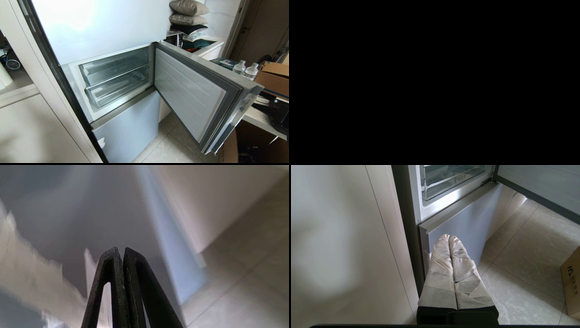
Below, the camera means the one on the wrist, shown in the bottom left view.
Can you tell how far the spot at (273, 265) is from the camera? (in feet) Return JSON.
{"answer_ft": 4.1}
Can you tell how far the spot at (196, 302) is from the camera? (in feet) Return JSON.
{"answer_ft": 4.2}
Can you tell how far the spot at (219, 315) is from the camera? (in feet) Return JSON.
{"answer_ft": 4.0}
Can you tell how far the spot at (233, 310) is from the camera? (in feet) Return JSON.
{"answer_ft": 4.0}
Can you tell how far the spot at (206, 193) is from the camera? (in feet) Return JSON.
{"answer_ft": 3.6}
Can you tell how far the spot at (284, 186) is from the camera? (in feet) Return JSON.
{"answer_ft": 4.7}
distance camera the spot at (232, 179)
(in feet) Return JSON.
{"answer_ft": 3.8}
